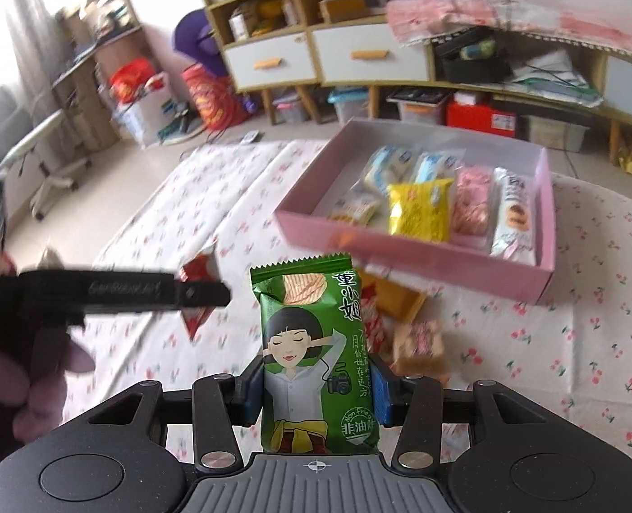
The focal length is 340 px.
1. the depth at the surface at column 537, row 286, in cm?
22.1 centimeters, roughly.
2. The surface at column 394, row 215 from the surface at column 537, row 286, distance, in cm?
Somewhere around 14.0 centimeters.
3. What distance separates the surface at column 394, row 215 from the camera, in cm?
Approximately 29.8 centimeters.
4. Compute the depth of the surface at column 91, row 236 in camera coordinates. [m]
I'd say 1.226 meters.
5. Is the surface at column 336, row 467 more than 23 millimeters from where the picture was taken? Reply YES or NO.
YES
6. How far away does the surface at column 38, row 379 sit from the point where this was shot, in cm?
The surface at column 38, row 379 sits about 12.3 centimeters away.
